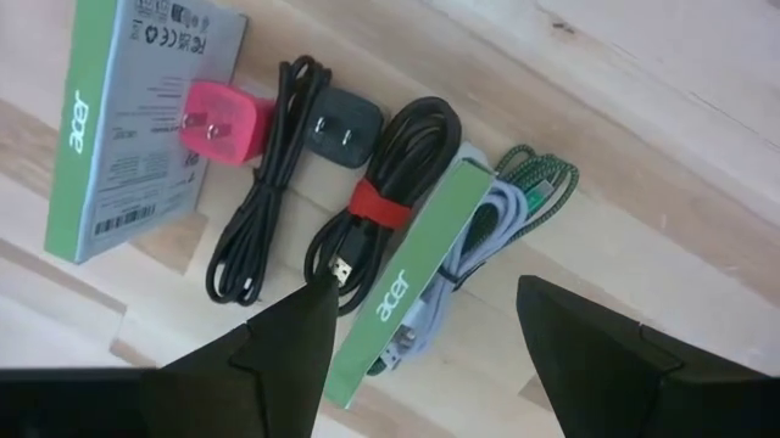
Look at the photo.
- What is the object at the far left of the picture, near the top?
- It is an Acer product box.
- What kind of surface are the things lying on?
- A light wooden surface
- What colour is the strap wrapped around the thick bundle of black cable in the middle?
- The strap is red.
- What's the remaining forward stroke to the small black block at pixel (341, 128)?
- Approximately 9.0 centimetres.
